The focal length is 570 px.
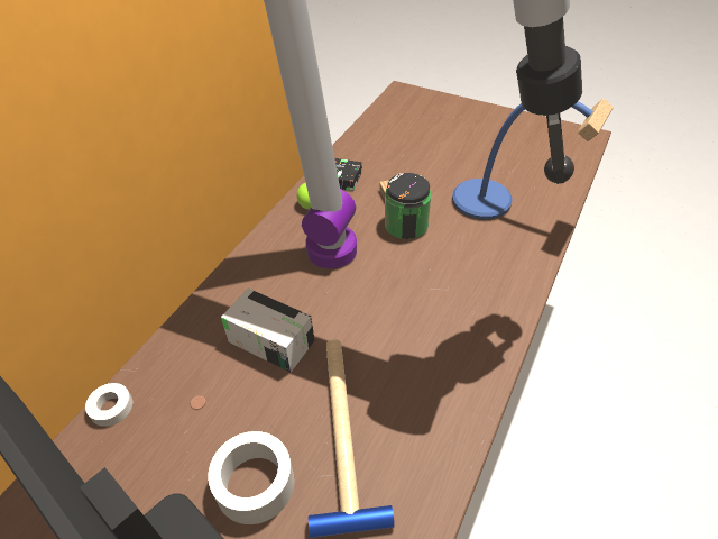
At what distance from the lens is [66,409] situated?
1326mm

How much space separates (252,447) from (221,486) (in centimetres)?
7.0

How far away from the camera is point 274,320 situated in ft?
2.96

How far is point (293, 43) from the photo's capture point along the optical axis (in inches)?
30.96

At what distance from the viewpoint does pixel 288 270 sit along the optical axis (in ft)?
3.52

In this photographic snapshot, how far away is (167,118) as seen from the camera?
131.2 cm

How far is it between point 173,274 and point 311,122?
80.9 centimetres

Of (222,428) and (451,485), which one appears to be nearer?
(451,485)

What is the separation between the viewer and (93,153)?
1.16 metres

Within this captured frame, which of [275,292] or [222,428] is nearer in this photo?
[222,428]

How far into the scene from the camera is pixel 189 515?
752 mm

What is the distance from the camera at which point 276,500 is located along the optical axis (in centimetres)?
73.4

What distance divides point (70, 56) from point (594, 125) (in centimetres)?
93.3

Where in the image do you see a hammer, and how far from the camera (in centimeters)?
(346, 465), 77.9 centimeters

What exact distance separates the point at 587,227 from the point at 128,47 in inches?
67.98

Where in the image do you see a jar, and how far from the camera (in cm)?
(407, 206), 105.7 cm

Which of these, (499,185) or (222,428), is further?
(499,185)

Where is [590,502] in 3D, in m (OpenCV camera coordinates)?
(0.601, 0.604, 1.469)

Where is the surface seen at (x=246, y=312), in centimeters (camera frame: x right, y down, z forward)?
(-18.2, 7.0, 91.3)
